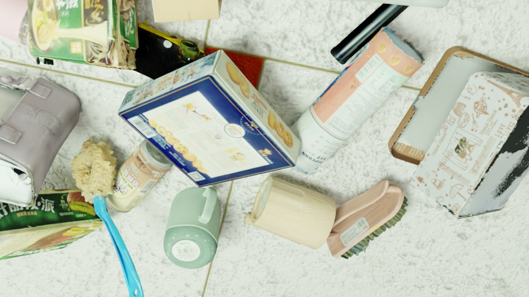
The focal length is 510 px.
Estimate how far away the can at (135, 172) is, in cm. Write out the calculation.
Edge pixels: (159, 151), (109, 206)
Physical span parallel to the image plane ~ 11.3 cm
Span in pixels = sqrt((159 - 109)**2 + (206 - 151)**2) = 74 px
Depth = focal length * physical span / span in pixels = 510 * 11.3 / 74 = 77.9 cm
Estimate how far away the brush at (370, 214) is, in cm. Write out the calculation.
Edge pixels: (329, 249), (402, 189)
Physical span parallel to the image plane ~ 14.6 cm
Span in pixels = sqrt((402 - 329)**2 + (249 - 189)**2) = 94 px
Depth = focal length * physical span / span in pixels = 510 * 14.6 / 94 = 79.2 cm
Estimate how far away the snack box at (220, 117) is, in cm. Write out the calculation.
Edge pixels: (119, 109), (298, 152)
Physical span parallel to the image plane ~ 24.8 cm
Span in pixels = sqrt((298 - 119)**2 + (152 - 109)**2) = 184 px
Depth = focal length * physical span / span in pixels = 510 * 24.8 / 184 = 68.7 cm
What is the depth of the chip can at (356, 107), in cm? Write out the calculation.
Edge pixels: (414, 47), (294, 168)
Physical span parallel to the image plane ~ 22.5 cm
Span in pixels = sqrt((414 - 294)**2 + (168 - 47)**2) = 170 px
Depth = focal length * physical span / span in pixels = 510 * 22.5 / 170 = 67.5 cm
